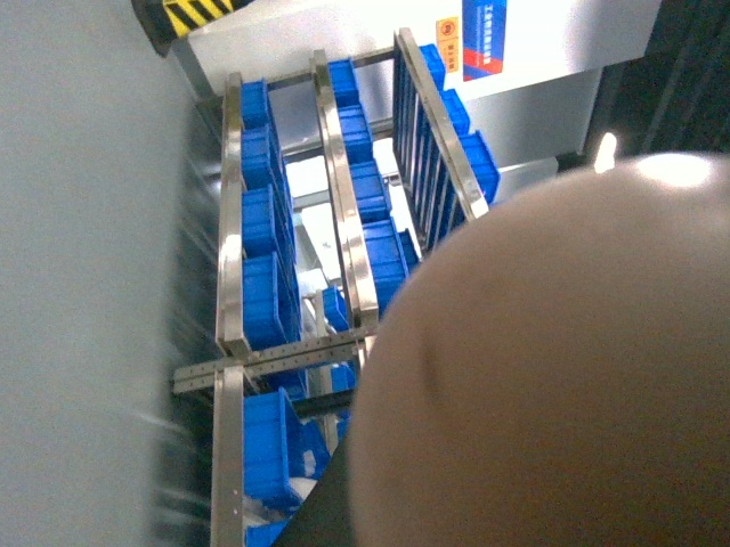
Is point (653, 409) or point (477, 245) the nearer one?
point (653, 409)

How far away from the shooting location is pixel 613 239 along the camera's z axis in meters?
0.065

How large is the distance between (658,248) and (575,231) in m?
0.011

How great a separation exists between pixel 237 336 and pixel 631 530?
1856 mm

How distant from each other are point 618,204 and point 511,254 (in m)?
0.018

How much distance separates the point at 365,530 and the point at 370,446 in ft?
0.047

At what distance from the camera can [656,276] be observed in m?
0.060

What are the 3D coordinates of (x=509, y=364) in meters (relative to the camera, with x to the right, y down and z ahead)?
(0.018, 0.011, 0.063)

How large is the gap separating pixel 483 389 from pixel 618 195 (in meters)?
0.037

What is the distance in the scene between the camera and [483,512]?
60 millimetres

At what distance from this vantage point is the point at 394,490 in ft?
0.236

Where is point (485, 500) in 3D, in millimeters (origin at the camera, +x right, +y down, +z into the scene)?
(14, 28, 60)

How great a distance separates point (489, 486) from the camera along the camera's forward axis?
0.197 ft

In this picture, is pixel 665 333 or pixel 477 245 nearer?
pixel 665 333

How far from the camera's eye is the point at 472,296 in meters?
0.071

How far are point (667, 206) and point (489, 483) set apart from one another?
1.86 inches

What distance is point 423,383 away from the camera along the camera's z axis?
0.072 meters

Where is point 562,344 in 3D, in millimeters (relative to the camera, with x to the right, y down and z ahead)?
(25, 8, 60)

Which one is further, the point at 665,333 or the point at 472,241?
the point at 472,241

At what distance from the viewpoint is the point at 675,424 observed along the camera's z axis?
0.175 feet

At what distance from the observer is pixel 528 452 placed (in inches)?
2.30
